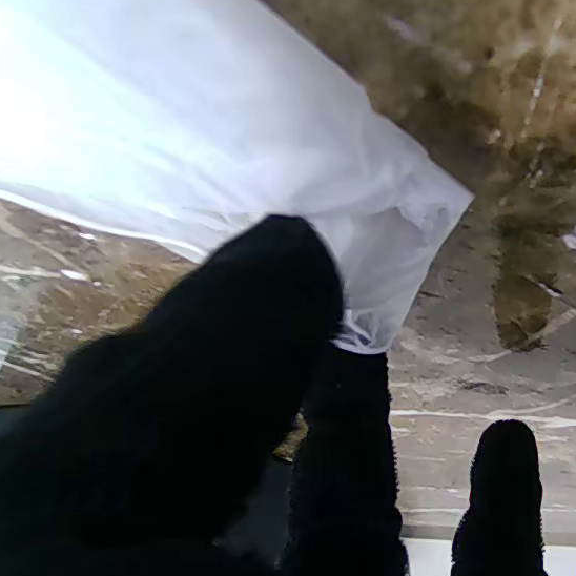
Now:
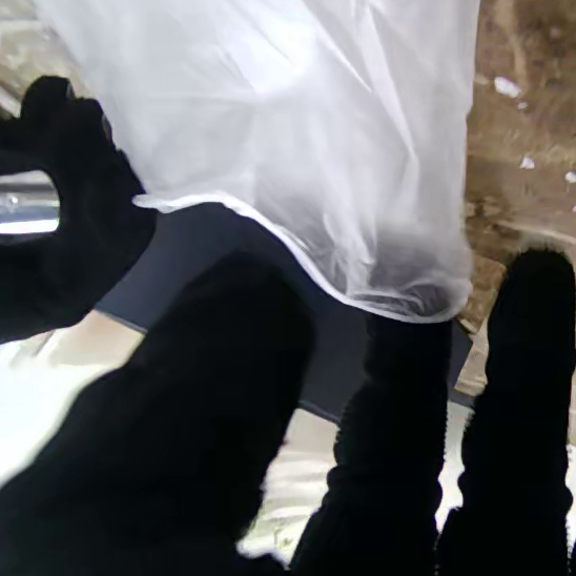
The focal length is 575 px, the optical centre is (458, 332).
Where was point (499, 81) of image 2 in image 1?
[70, 272]
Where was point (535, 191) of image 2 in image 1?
hidden
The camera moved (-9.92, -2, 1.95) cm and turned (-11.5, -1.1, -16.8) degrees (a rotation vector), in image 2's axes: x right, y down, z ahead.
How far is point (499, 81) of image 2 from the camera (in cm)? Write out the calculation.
In image 1: (70, 272)
Lens distortion: small
With the camera's turn undone = (70, 272) rotated by (11.5, 1.1, 16.8) degrees = (115, 38)
Shift in x = 115 - 499 = -384 px
Pixels from centre = 115 - 458 = -343 px
Depth = (focal length · move right - pixels from centre · move ahead) / shift = (575 · (-9.92) - (-343) · 1.95) / (-384) = (-5704 - (-668.85)) / (-384) = -5035.15 / (-384) = 13.1 cm
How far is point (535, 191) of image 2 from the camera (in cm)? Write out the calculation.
In image 1: hidden, so can't triangulate
Estimated depth ≈ 16.5 cm
